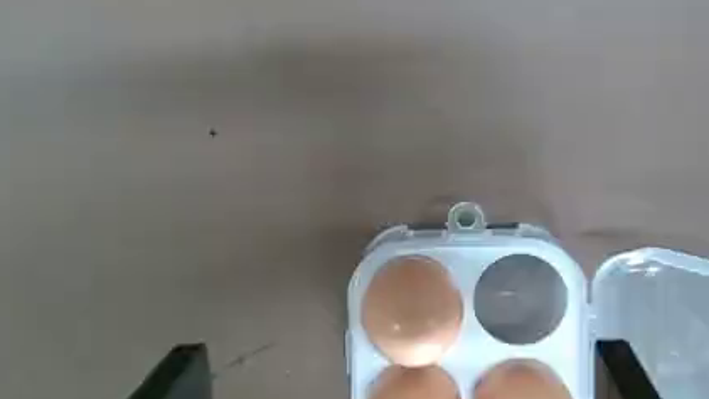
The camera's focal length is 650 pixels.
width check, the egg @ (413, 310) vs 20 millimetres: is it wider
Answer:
Yes.
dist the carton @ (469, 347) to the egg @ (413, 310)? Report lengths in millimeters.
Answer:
42
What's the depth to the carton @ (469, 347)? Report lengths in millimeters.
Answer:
284
